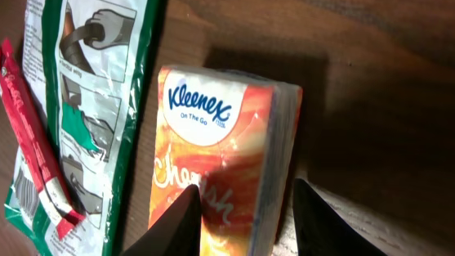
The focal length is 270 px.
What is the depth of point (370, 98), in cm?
9.0
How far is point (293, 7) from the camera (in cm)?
10.0
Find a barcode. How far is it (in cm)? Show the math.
Position in the image: (27, 195)
Opposite edges: (18, 171), (34, 214)
Size in the image = sqrt((34 - 18)**2 + (214 - 171)**2) = 46 px
Real size ~ 3.7 cm
Depth = focal length * real size / size in the image = 270 * 3.7 / 46 = 21.7 cm
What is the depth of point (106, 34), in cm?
13.5
